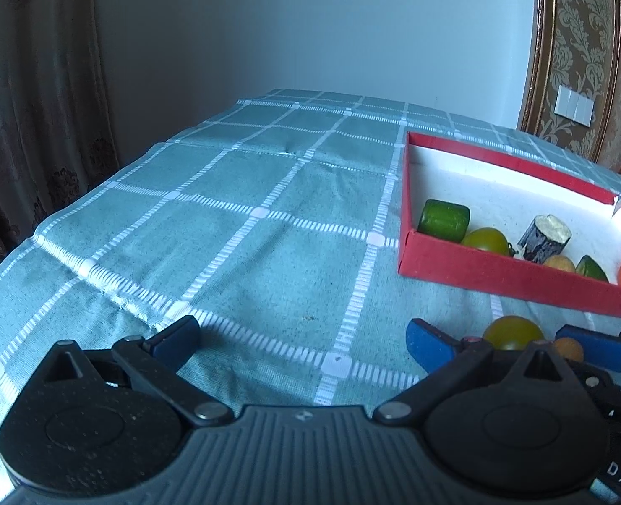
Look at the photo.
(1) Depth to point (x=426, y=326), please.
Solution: That's 125 mm.
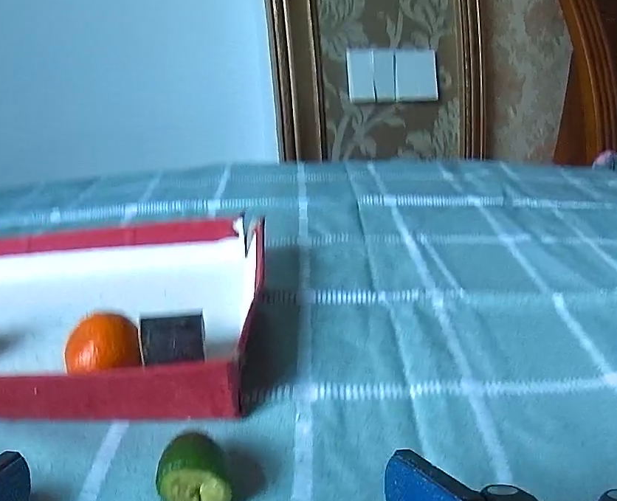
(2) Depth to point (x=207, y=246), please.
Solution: That's 415 mm.
